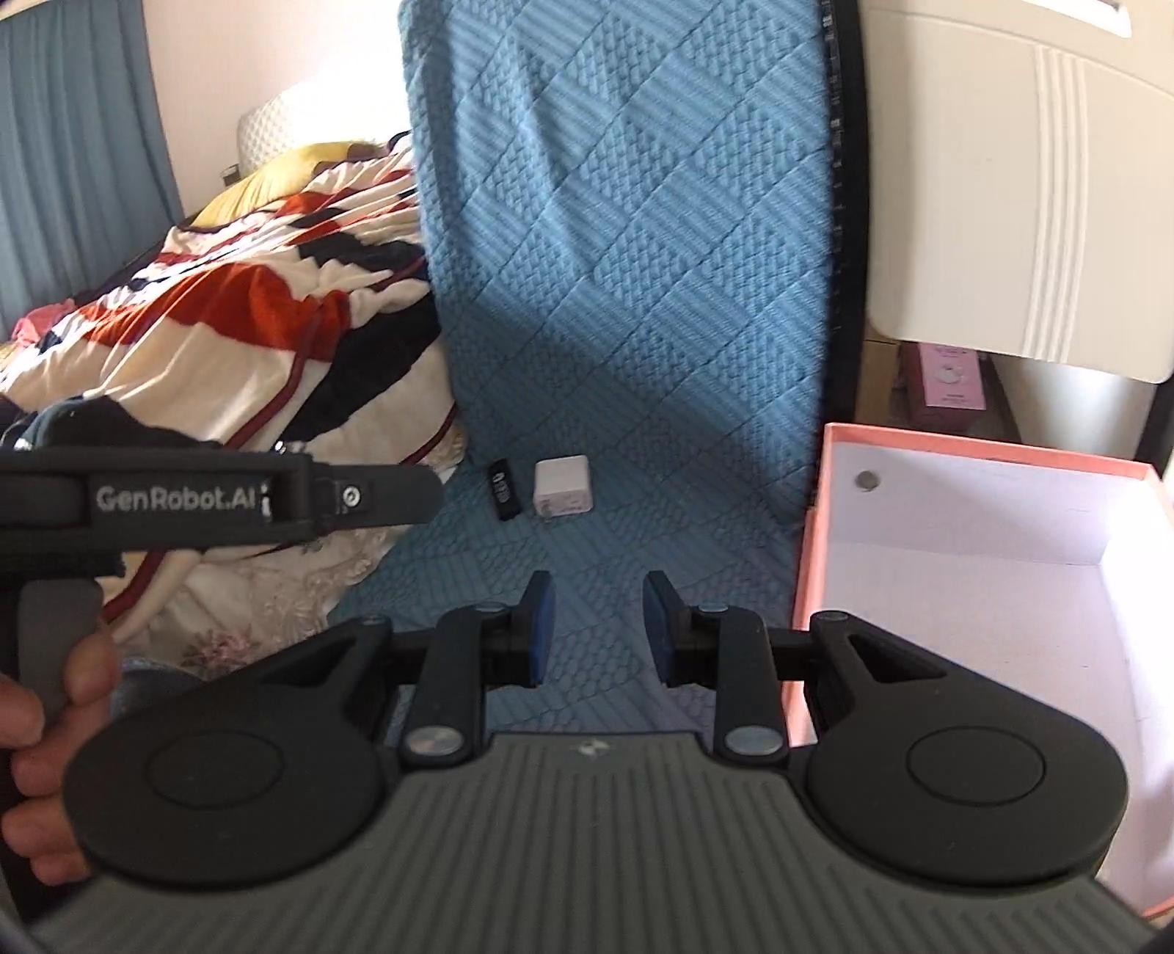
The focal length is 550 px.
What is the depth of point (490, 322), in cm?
46.5
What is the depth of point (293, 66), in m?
1.332
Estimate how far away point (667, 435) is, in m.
0.457
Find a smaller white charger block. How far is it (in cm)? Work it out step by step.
Position in the image: (560, 481)
Edges: (535, 491), (590, 483)
Size in the image = √((590 - 535)² + (491 - 483)²) = 56 px
Physical size ≈ 4.9 cm
Distance from the camera = focal length · physical size / size in the image = 550 · 4.9 / 56 = 48.1 cm
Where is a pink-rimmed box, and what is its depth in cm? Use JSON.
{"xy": [1029, 564], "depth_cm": 34.0}
